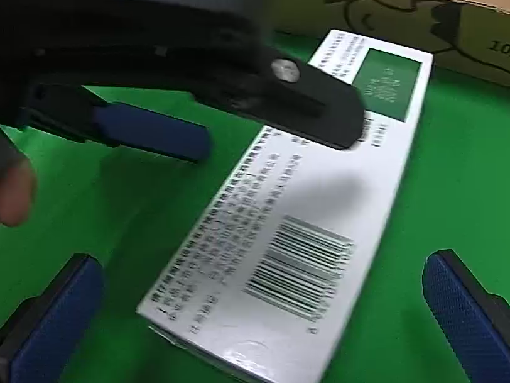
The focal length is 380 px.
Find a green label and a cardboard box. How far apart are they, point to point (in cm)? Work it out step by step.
Green label: pixel (384, 81), depth ≈ 18.1 cm
Cardboard box: pixel (506, 1), depth ≈ 25.5 cm
Difference across the image ≈ 16.7 cm
Depth difference = 25.5 − 18.1 = 7.4 cm
Total distance = √(difference across the image² + depth difference²) = √(16.7² + 7.4²) = 18.3 cm
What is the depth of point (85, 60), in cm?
8.5
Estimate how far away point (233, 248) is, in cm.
12.9
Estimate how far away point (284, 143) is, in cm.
15.7
